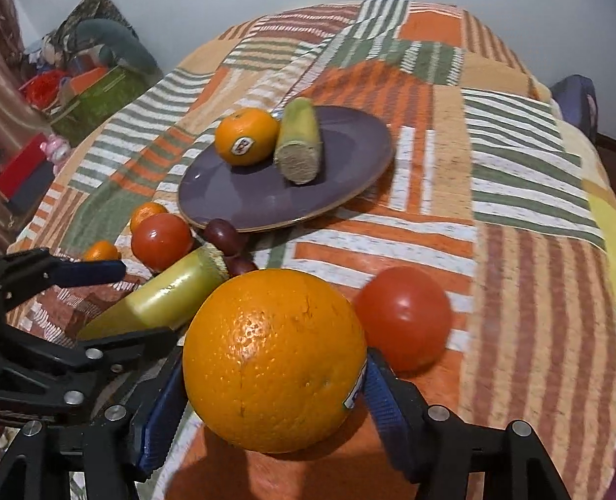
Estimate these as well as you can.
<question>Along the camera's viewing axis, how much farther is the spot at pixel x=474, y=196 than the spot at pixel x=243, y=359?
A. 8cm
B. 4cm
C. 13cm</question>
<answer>C</answer>
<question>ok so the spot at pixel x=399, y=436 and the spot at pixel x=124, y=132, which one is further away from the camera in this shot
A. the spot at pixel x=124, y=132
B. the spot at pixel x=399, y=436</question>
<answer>A</answer>
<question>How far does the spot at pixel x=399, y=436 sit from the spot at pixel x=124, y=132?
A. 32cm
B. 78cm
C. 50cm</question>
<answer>C</answer>
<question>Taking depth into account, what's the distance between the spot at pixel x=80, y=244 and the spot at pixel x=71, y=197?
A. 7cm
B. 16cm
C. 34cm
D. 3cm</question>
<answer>B</answer>
